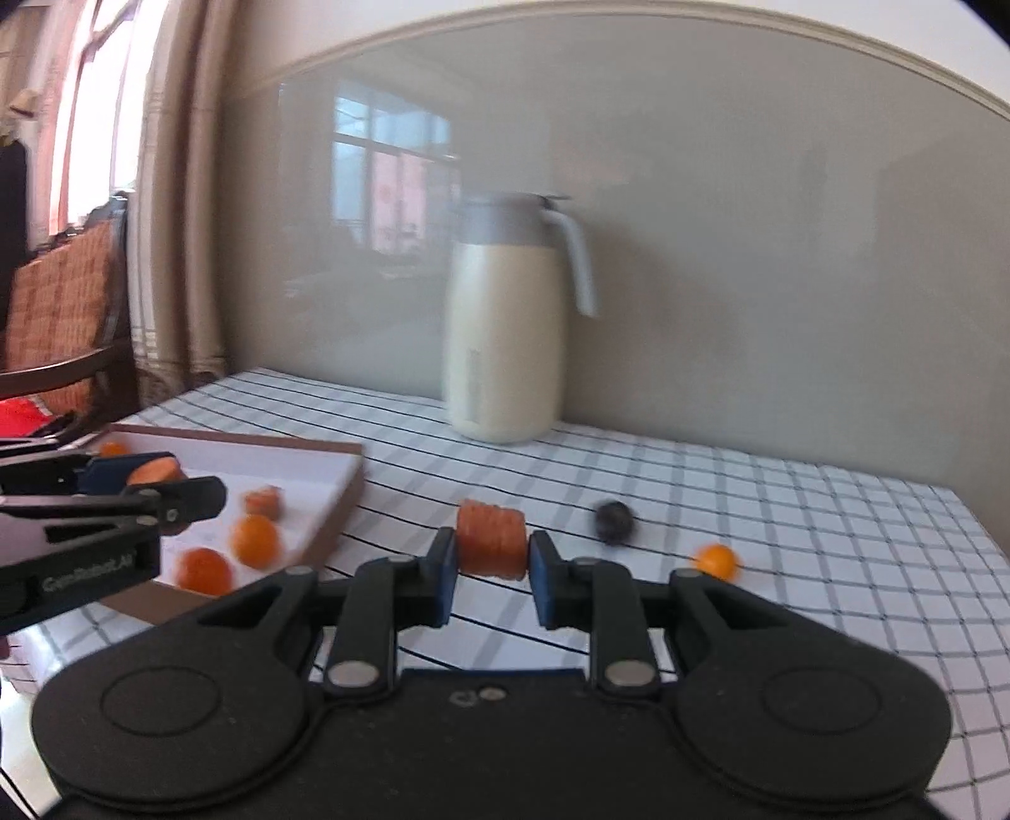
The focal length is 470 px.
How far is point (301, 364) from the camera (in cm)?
74.9
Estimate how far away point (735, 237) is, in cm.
45.3
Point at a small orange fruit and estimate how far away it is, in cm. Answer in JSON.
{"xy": [201, 571], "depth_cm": 24.5}
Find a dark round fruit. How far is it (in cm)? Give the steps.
Position in the image: (615, 522)
Edge pixels: (613, 500), (615, 544)
Apparent span = √((615 − 613)² + (544 − 500)²) = 44 px
Actual span ≈ 3.4 cm
Distance = focal length × actual span / apparent span = 470 × 3.4 / 44 = 36.3 cm
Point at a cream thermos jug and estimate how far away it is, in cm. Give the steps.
Position in the image: (506, 311)
Edge pixels: (514, 442), (527, 193)
Apparent span = √((527 − 514)² + (442 − 193)²) = 249 px
Actual span ≈ 26.6 cm
Distance = focal length × actual span / apparent span = 470 × 26.6 / 249 = 50.2 cm
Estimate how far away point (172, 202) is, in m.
0.624
